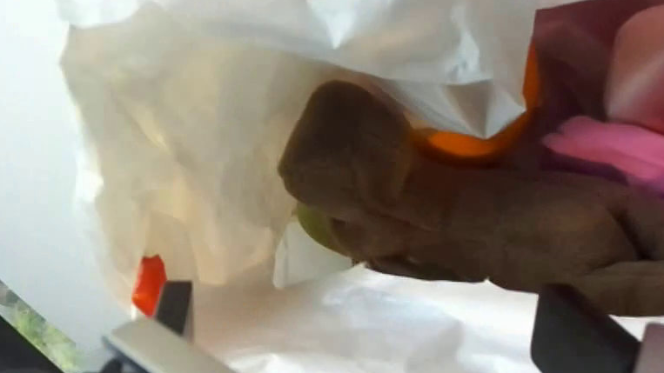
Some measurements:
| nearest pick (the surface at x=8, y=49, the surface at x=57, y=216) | the surface at x=8, y=49 |
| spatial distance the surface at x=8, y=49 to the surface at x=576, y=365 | 14.5 in |
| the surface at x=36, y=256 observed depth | 21.5 in |
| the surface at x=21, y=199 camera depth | 19.3 in |
